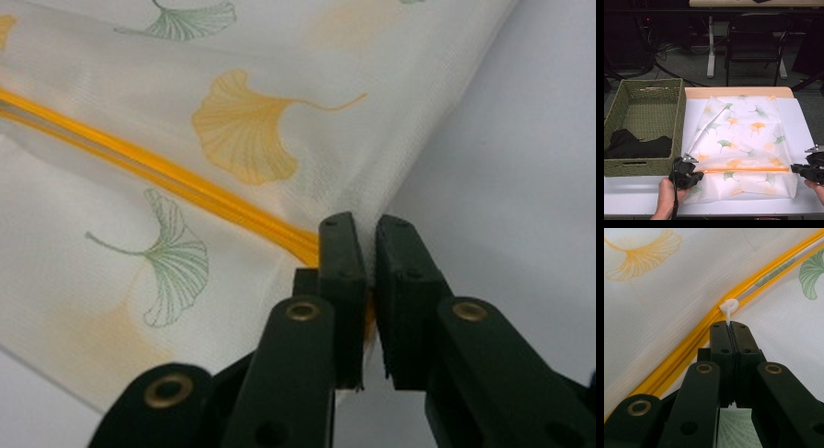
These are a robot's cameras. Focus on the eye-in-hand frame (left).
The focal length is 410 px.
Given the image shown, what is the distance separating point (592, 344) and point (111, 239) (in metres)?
0.188

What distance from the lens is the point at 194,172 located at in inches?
6.50

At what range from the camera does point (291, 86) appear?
17.3 centimetres

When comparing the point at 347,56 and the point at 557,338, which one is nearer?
the point at 557,338

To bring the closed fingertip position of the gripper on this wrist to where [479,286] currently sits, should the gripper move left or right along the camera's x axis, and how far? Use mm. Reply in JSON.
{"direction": "right", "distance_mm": 48}

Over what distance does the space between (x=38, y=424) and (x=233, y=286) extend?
94 mm

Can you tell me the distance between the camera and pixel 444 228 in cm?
15.0

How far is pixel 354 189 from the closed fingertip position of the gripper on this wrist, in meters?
0.021

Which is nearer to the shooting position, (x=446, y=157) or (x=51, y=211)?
(x=446, y=157)

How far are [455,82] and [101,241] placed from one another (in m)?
0.157

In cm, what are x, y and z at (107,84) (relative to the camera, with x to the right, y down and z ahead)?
(-8.4, -6.1, 18.5)

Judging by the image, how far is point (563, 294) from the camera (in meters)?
0.134

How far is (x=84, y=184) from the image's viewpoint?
19.0 cm

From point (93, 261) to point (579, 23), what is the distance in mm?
229

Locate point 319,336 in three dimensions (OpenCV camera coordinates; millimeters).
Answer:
(4, 18, 65)

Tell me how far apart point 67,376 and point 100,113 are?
11.0 centimetres

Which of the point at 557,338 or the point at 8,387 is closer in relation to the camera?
the point at 557,338

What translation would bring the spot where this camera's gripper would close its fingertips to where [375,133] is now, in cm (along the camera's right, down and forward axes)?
(1.0, -3.8, 2.9)

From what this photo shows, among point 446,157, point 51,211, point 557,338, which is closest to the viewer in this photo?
point 557,338

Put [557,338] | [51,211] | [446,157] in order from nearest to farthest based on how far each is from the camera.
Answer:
[557,338]
[446,157]
[51,211]

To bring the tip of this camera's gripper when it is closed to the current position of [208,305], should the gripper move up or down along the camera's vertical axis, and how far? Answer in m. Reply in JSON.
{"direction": "down", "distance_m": 0.023}

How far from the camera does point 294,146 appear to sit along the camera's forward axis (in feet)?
0.481

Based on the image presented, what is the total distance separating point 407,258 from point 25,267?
0.579 ft

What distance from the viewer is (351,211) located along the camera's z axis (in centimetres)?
11.8

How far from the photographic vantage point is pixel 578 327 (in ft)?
0.427

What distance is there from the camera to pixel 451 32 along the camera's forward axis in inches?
6.05

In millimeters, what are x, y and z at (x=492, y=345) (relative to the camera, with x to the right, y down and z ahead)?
(30, 19, 60)
